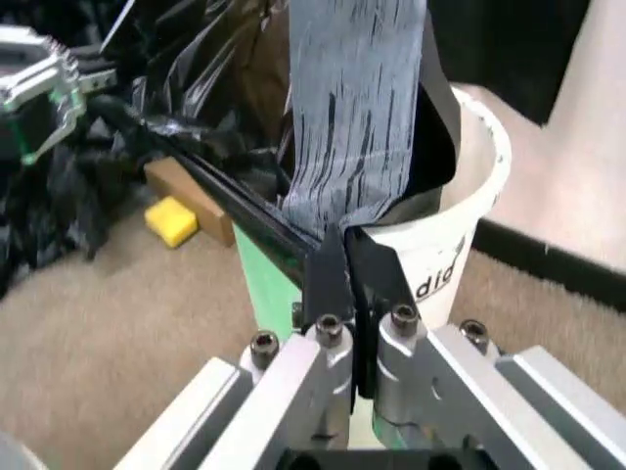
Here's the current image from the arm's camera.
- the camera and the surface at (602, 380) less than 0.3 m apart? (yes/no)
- no
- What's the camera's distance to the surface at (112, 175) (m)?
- Its depth is about 0.646 m.
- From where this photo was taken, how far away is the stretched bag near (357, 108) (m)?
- Depth: 0.132 m.
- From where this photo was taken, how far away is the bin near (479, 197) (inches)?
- Roughly 8.2 in.
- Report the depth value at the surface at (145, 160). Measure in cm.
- Roughly 76.4 cm from the viewpoint.
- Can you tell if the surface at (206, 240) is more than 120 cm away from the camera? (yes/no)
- no
